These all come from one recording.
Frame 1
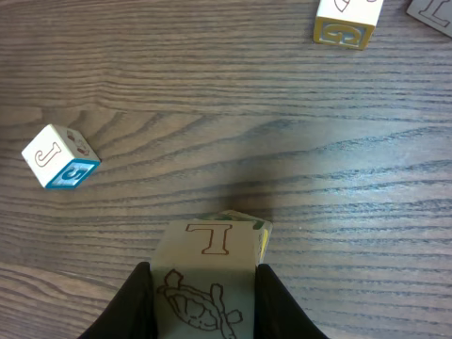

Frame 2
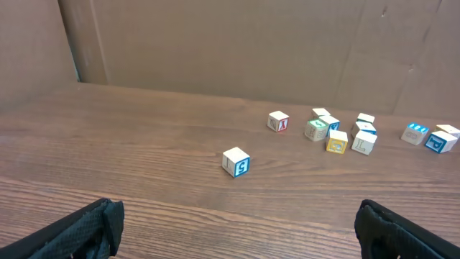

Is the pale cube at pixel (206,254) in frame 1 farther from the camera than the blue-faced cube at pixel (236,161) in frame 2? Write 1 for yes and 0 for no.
0
